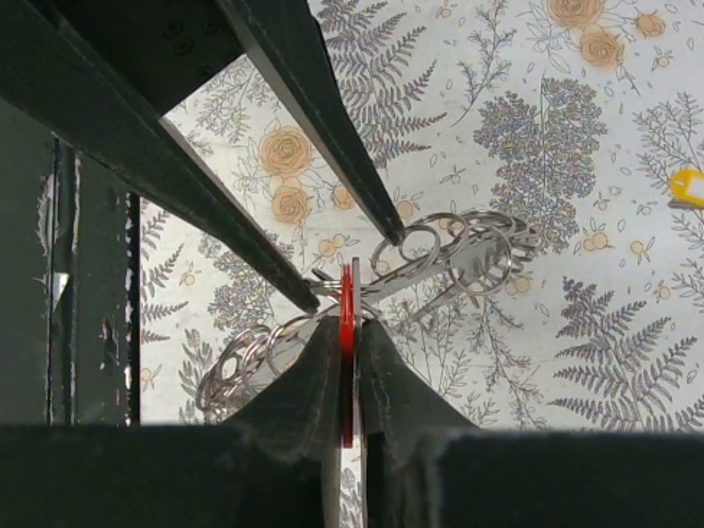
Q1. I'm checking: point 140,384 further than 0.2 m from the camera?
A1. Yes.

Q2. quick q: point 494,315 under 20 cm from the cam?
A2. No.

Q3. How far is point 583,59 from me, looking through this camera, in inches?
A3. 16 in.

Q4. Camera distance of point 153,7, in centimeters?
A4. 14 cm.

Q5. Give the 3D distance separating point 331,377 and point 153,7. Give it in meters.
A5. 0.10 m.

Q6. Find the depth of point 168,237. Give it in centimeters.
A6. 41 cm.

